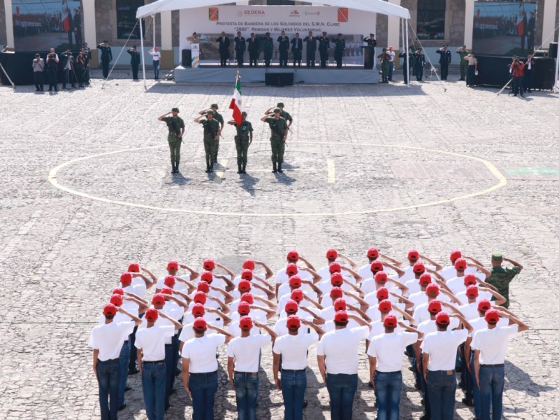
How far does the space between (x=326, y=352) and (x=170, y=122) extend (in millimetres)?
13276

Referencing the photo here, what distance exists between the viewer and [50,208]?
19250 mm

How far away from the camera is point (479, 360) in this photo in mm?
10023

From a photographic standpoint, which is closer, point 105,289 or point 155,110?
point 105,289

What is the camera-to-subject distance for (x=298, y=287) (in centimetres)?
1131

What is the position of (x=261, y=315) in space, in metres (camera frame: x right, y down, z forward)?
(-0.21, 1.27, 10.80)

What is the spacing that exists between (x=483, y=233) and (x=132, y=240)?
265 inches

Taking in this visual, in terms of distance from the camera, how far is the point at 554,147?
26.0 m

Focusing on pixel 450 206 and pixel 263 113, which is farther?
pixel 263 113

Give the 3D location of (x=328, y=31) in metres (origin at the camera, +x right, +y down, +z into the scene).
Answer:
(2.25, -8.14, 40.91)

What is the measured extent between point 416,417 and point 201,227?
838 centimetres

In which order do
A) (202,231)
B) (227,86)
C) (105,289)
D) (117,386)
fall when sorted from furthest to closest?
1. (227,86)
2. (202,231)
3. (105,289)
4. (117,386)

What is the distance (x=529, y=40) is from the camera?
42344 millimetres

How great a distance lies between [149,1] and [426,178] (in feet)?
93.1

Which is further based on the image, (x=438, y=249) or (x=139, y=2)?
(x=139, y=2)

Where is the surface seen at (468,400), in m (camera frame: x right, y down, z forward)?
(2.27, 2.28, 10.77)

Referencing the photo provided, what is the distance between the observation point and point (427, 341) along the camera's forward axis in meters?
9.88

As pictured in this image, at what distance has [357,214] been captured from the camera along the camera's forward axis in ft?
61.8

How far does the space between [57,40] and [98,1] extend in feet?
15.3

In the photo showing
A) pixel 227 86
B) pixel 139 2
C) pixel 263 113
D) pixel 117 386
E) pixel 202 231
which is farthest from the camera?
pixel 139 2

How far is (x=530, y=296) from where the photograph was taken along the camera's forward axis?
45.8 feet

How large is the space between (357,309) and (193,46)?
31196mm

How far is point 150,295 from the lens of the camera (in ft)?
45.8
